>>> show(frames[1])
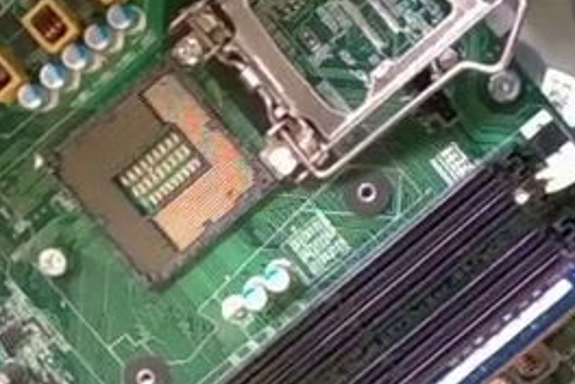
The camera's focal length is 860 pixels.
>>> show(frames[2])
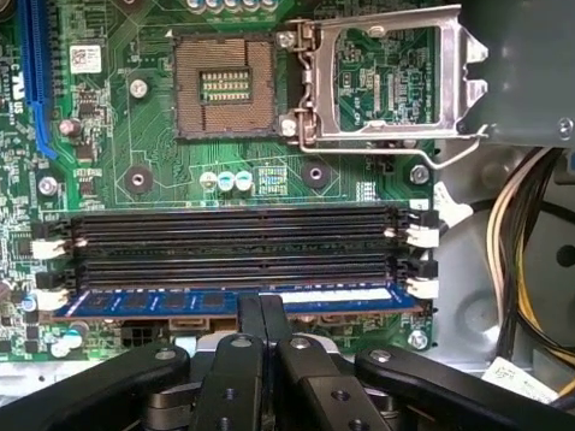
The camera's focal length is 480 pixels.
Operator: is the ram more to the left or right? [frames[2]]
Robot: left
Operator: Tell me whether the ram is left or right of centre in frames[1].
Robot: right
